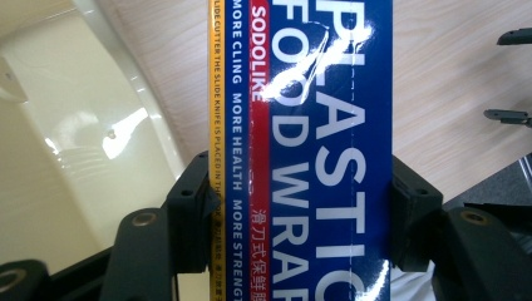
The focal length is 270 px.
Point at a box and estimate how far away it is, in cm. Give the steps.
Pixel: (300, 54)
Edge pixels: (210, 150), (390, 150)
Apparent size = 390 - 210 = 180 px
Actual size ≈ 5.4 cm
Depth = focal length * actual size / apparent size = 270 * 5.4 / 180 = 8.1 cm
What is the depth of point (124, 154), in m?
0.319
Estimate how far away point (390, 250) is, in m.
0.082
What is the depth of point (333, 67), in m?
0.081
